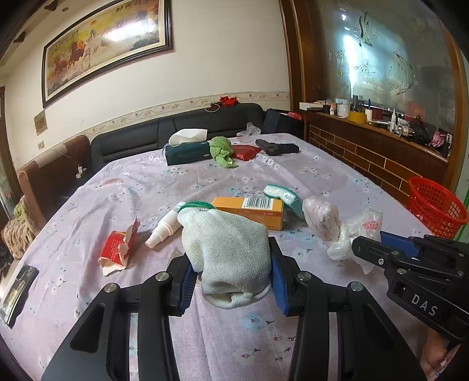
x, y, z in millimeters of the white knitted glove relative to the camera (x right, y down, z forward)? -3, 25, 86
